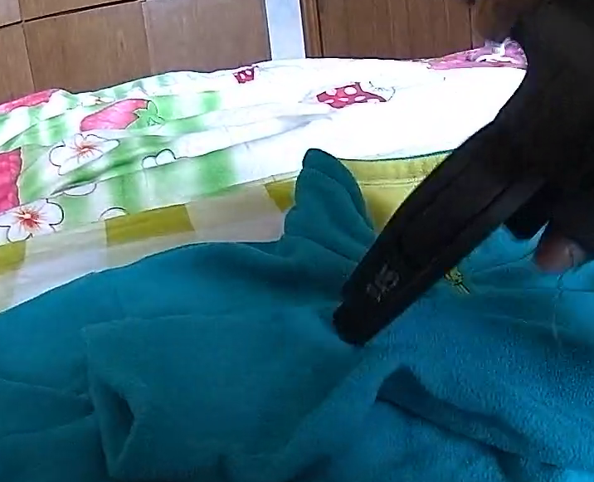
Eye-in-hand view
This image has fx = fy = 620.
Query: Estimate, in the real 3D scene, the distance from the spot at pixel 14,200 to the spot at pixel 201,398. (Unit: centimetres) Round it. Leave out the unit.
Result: 33
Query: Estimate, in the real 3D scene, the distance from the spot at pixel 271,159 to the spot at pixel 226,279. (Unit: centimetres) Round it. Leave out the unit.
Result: 19
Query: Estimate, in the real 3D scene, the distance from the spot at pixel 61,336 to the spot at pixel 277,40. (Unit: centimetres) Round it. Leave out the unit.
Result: 255
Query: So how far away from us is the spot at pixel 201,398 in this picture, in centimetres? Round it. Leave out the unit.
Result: 20
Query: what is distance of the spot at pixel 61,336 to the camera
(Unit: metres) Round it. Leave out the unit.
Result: 0.26
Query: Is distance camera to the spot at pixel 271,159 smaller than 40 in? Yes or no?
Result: Yes.
